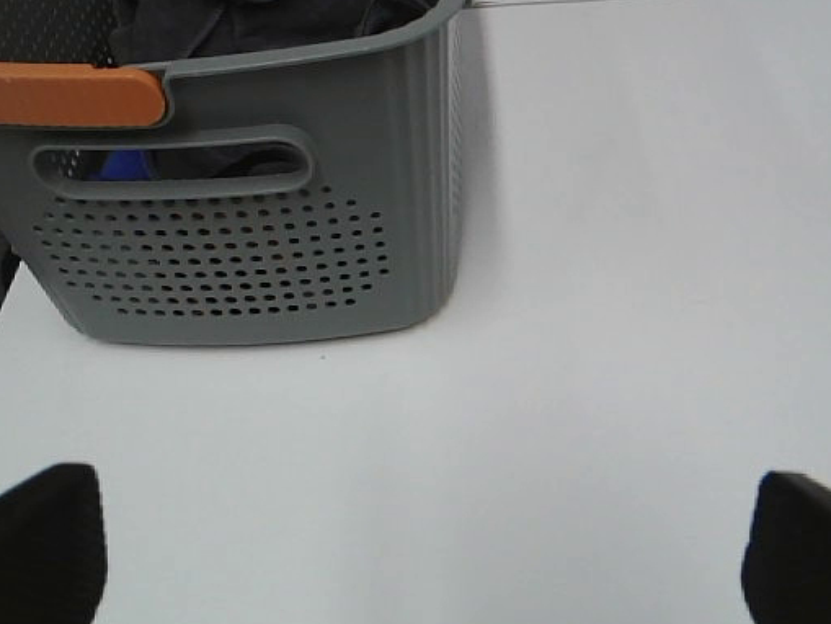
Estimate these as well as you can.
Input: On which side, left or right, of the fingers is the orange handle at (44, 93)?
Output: I'd say left.
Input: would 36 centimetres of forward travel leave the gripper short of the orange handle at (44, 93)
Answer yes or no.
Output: no
